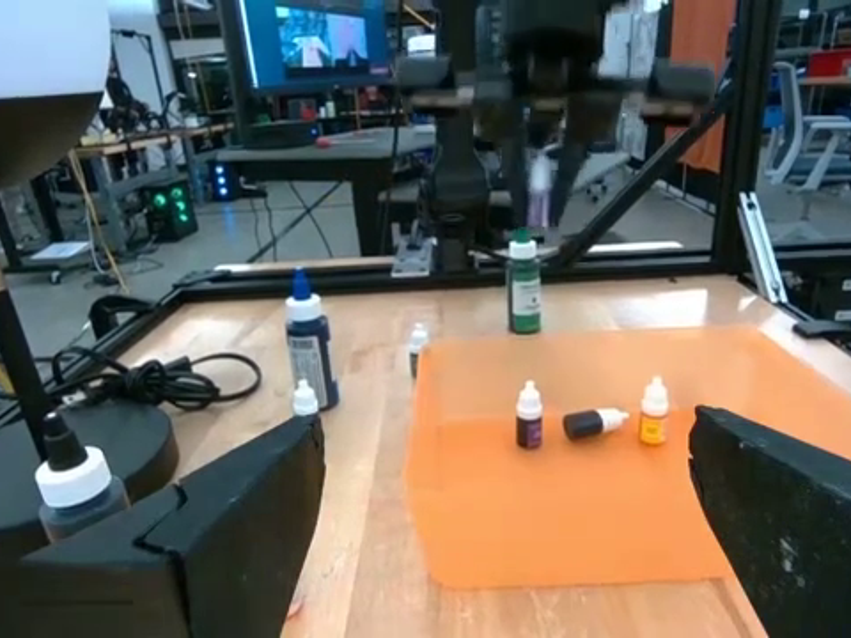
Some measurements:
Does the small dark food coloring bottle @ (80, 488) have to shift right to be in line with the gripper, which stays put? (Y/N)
Y.

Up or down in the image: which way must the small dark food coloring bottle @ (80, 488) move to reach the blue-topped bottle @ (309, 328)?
Up.

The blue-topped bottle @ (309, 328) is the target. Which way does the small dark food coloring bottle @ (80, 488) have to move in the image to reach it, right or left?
Right.

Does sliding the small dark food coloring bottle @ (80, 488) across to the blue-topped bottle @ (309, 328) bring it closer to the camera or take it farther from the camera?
Farther.

